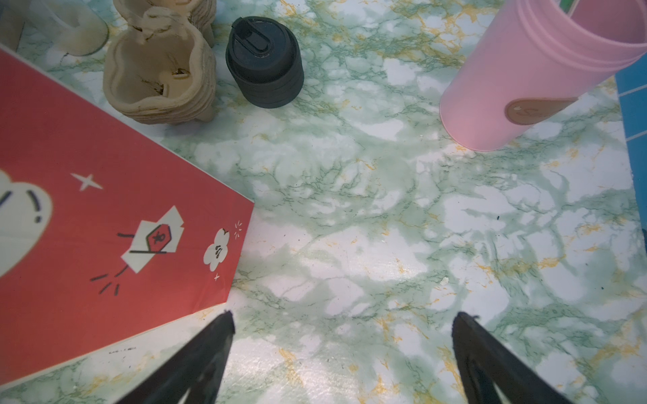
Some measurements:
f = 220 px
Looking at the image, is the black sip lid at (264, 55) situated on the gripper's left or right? left
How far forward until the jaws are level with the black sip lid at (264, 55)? 23.8 cm
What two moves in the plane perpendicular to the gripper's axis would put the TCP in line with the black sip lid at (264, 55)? left 8.6 cm, up 10.6 cm
